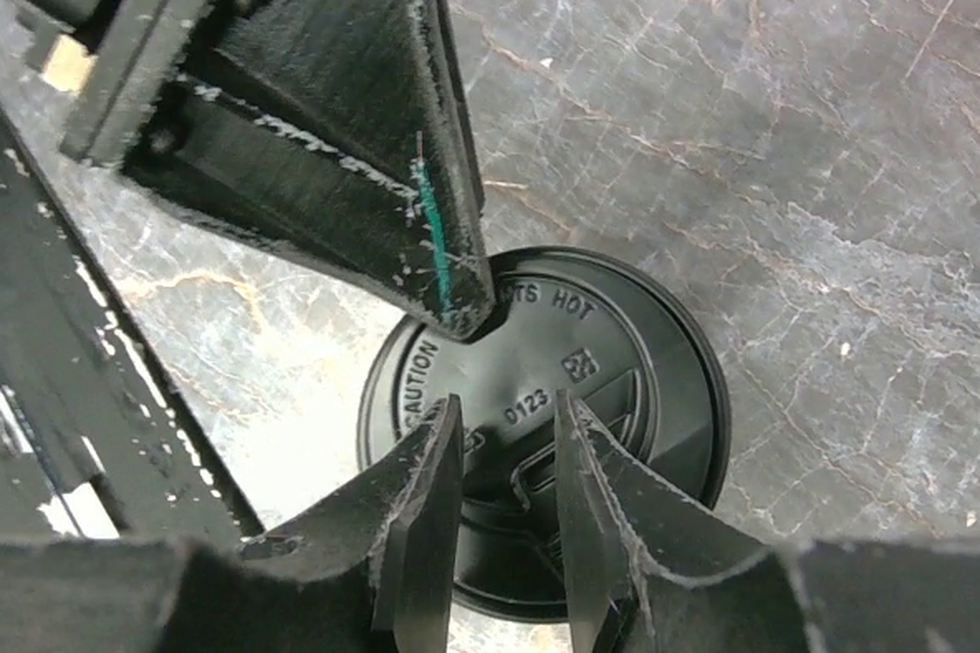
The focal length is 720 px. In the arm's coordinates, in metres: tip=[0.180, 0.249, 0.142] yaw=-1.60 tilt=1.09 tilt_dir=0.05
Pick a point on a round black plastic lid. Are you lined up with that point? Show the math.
Round black plastic lid: pixel (593, 333)
Where the gripper would land, going straight down: (516, 417)
Error right in the picture: about 0.018 m
Error up in the picture: about 0.020 m
Picture right, in the arm's axes = (cos(yaw), sin(yaw)) = (cos(-1.60), sin(-1.60)) = (-0.029, -1.000)
Picture up, in the arm's axes = (-sin(yaw), cos(yaw)) = (1.000, -0.029)
Move = error right * picture right + error up * picture up = 0.018 * (-0.029, -1.000) + 0.020 * (1.000, -0.029) = (0.019, -0.019) m
Target = tip + move = (0.180, 0.249) + (0.019, -0.019) = (0.199, 0.230) m
Length of the move = sqrt(0.019^2 + (-0.019)^2) = 0.027 m
Lined up (within 0.02 m)? 0.027 >= 0.02, so no
